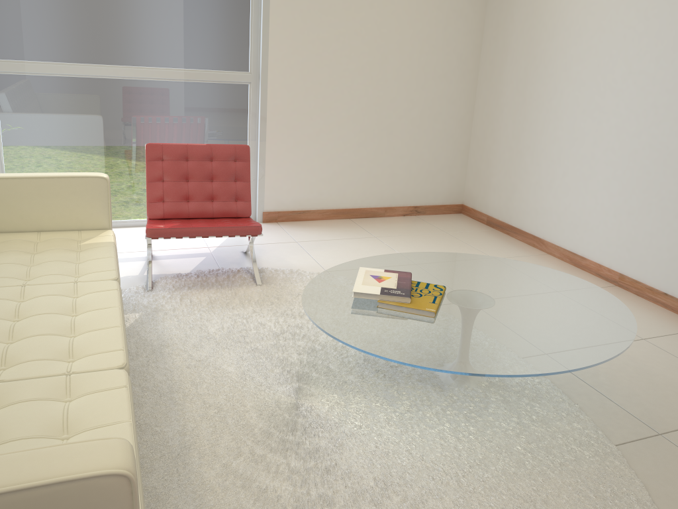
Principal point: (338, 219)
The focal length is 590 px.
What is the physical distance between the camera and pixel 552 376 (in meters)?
2.86

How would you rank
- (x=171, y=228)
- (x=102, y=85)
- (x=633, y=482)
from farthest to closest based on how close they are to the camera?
(x=102, y=85) > (x=171, y=228) > (x=633, y=482)

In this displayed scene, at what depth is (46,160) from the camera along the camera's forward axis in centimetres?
444

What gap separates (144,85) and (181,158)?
0.99 meters

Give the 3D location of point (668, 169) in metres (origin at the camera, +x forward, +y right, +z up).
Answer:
(3.75, 2.11, 0.32)

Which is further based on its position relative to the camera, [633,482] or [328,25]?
[328,25]

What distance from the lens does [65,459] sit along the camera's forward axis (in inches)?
39.6

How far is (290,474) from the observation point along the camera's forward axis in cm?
207

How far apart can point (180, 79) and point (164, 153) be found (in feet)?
3.27

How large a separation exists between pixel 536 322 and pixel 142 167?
3.40 metres

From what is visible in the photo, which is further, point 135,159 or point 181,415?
point 135,159

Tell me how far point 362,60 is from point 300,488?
3867mm

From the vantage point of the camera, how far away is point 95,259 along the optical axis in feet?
9.21

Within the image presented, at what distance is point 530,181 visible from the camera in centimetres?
496

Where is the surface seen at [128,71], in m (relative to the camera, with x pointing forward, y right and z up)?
(4.48, -1.61, 1.13)

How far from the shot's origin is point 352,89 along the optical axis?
514 centimetres

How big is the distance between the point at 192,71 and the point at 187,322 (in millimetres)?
2309

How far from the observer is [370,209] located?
5.51 metres

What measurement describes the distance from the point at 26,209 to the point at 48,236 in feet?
0.60

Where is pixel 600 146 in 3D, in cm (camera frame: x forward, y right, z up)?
(425, 189, 53)

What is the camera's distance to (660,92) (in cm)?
378

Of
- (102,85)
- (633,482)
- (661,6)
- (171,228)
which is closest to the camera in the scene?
(633,482)

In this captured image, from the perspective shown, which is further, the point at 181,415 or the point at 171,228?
the point at 171,228
